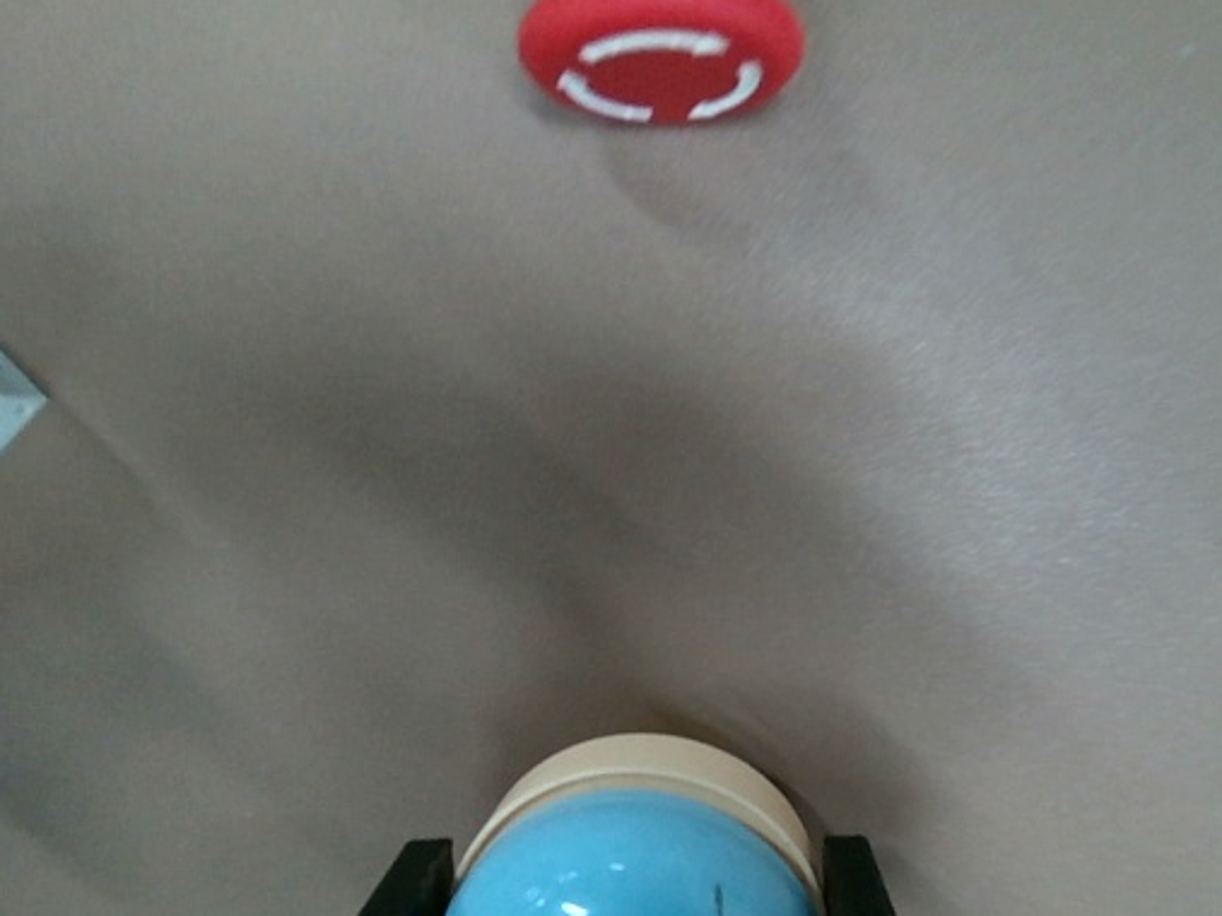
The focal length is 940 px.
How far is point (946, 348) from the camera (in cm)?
14.8
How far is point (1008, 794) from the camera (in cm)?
15.8
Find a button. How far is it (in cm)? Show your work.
Location: (673, 39)
Edges: (519, 39), (803, 39)
Span in the image = 803 - 519 = 284 px
Actual span ≈ 3.7 cm
Depth = focal length · actual span / span in the image = 940 · 3.7 / 284 = 12.2 cm
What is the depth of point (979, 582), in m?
0.153
